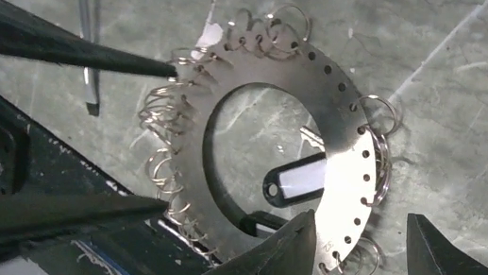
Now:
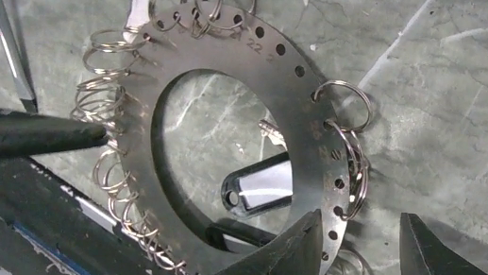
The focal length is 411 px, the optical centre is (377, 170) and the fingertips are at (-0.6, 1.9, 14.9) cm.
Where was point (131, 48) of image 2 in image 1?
[199, 63]
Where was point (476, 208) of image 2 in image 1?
[475, 202]
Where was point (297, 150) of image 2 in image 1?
[333, 151]
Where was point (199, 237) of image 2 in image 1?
[235, 226]
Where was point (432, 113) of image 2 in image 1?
[444, 125]
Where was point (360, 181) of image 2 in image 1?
[382, 177]
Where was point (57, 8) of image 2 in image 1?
[136, 29]
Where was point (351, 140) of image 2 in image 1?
[378, 144]
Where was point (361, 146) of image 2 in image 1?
[385, 149]
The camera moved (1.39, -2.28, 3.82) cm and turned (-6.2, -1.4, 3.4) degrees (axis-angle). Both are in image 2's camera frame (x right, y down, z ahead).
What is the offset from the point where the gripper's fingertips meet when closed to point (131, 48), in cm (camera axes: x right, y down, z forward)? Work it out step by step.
Same point in image 1: (199, 63)
Lens distortion: small
Without the rotation = (199, 63) rotated by (6.2, 1.4, -3.4) degrees = (198, 26)
Parallax in x = 198 - 131 = 67 px
Pixels from centre = 198 - 377 = -179 px
Depth = (focal length * move right - pixels from centre * move ahead) / parallax = (411 * 1.39 - (-179) * 3.82) / 67 = (571.29 - (-683.78)) / 67 = 1255.07 / 67 = 18.7 cm
Right of the camera = (x - centre x) * depth / focal length = (131 - 377) * 18.7 / 411 = -11.2 cm
Down from the camera = (y - centre y) * depth / focal length = (48 - 170) * 18.7 / 411 = -5.6 cm
Offset = (right, down, depth) - fingertips = (-11.2, -5.6, 18.7) - (-0.6, 1.9, 14.9) = (-10.6, -7.5, 3.8) cm
Between the fingers? no
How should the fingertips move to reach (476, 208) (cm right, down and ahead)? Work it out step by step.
Same point in image 1: (475, 202)
Lens distortion: small
Without the rotation = (475, 202) rotated by (6.2, 1.4, -3.4) degrees = (486, 151)
Parallax in y = 151 - 208 = -57 px
Pixels from centre = 151 - 170 = -19 px
Depth = (focal length * move down - pixels from centre * move ahead) / parallax = (411 * (-2.28) - (-19) * 3.82) / (-57) = (-937.08 - (-72.58)) / (-57) = -864.5 / (-57) = 15.2 cm
Right of the camera = (x - centre x) * depth / focal length = (476 - 377) * 15.2 / 411 = 3.7 cm
Down from the camera = (y - centre y) * depth / focal length = (208 - 170) * 15.2 / 411 = 1.4 cm
Offset = (right, down, depth) - fingertips = (3.7, 1.4, 15.2) - (-0.6, 1.9, 14.9) = (4.3, -0.5, 0.3) cm
Between the fingers? maybe
